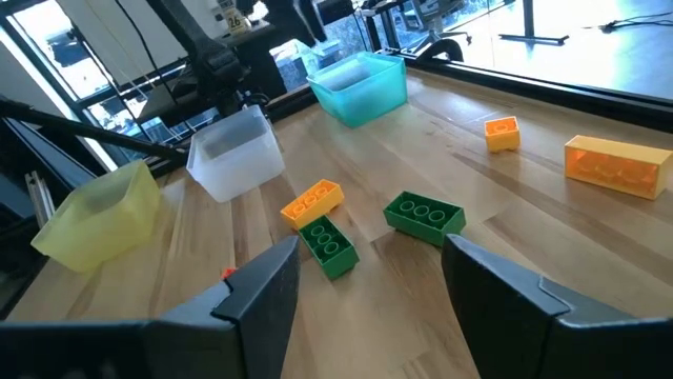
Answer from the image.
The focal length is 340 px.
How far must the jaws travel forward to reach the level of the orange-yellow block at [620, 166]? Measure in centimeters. 14.9 centimeters
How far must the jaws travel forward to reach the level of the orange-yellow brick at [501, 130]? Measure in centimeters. 25.8 centimeters
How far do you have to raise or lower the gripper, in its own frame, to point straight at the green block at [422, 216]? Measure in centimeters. 6.7 centimeters down
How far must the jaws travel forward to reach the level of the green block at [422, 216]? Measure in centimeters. 17.0 centimeters
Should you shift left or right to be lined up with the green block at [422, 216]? right
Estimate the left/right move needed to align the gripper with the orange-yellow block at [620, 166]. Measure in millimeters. 199 millimeters right
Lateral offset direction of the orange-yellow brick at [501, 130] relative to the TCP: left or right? right
